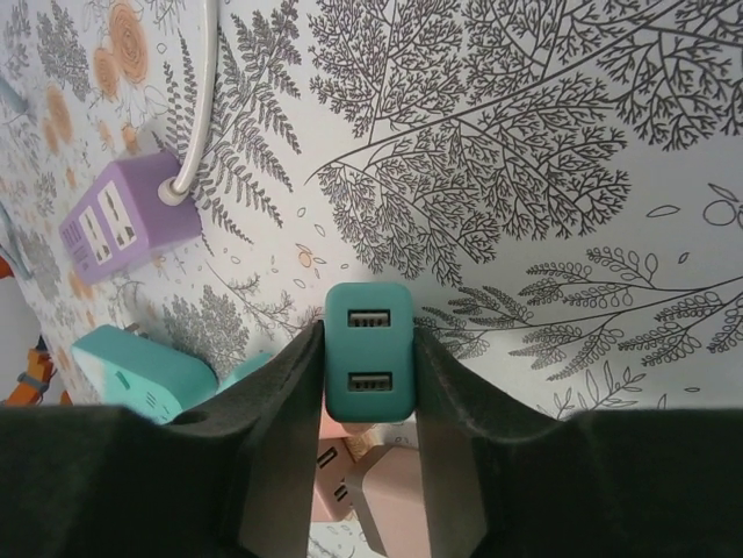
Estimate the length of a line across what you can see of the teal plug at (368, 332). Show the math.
True size ≈ 3.9 cm
Opposite edges: (368, 282), (370, 422)
Size in pixels = √((370 − 368)² + (422 − 282)²) = 140 px
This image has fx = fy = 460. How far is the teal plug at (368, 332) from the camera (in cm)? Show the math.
Distance from the camera = focal length × true size / size in pixels = 460 × 3.9 / 140 = 12.8 cm
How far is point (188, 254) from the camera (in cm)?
27.7
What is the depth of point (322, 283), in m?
0.201
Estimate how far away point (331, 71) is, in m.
0.158
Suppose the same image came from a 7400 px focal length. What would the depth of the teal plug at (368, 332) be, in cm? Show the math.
Distance from the camera = focal length × true size / size in pixels = 7400 × 3.9 / 140 = 206.1 cm
